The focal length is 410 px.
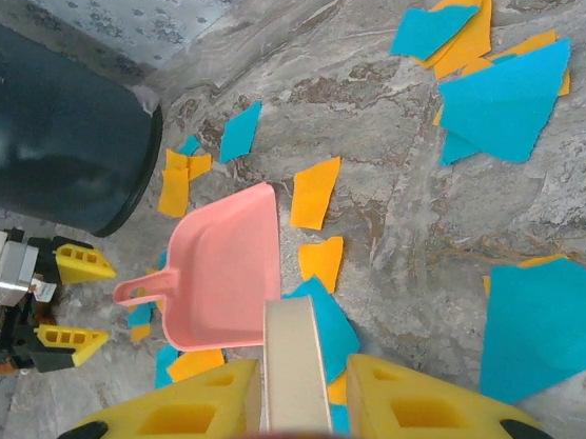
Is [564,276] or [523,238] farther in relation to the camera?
[523,238]

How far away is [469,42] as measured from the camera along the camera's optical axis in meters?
0.285

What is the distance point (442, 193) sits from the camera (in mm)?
269

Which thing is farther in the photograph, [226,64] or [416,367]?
[226,64]

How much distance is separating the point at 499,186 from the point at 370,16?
0.681ft

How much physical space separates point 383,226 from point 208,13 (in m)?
0.434

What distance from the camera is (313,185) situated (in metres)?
0.352

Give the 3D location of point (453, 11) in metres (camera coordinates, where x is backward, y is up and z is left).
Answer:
(-0.300, 0.154, -0.119)

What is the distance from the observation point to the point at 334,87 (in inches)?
14.54

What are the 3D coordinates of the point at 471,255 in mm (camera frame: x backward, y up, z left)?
(-245, -21, -107)

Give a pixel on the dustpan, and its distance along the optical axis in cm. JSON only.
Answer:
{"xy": [223, 273], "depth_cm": 40.1}

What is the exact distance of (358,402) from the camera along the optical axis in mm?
78

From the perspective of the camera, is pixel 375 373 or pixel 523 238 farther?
pixel 523 238

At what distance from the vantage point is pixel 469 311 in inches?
9.31

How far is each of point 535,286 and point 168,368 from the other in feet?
1.129

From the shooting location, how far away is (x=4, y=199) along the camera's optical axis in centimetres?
51.5

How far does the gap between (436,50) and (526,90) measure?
0.083m

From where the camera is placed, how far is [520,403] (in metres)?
0.207
